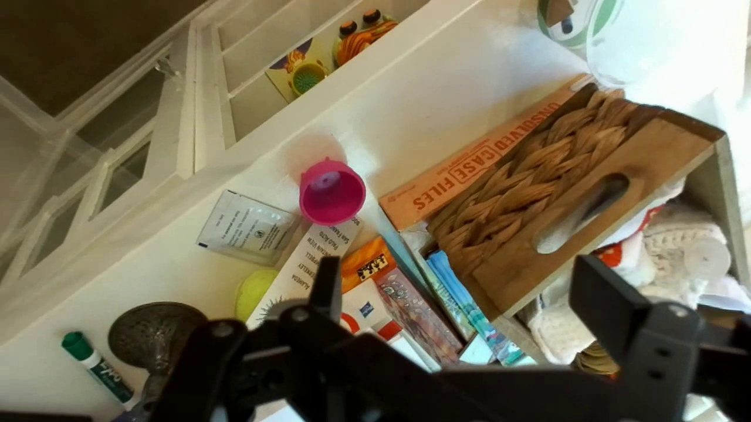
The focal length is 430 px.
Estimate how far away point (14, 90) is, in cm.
118.3
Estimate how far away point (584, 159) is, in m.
0.318
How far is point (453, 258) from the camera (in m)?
0.344
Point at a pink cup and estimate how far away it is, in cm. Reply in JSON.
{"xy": [332, 196], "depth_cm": 40.2}
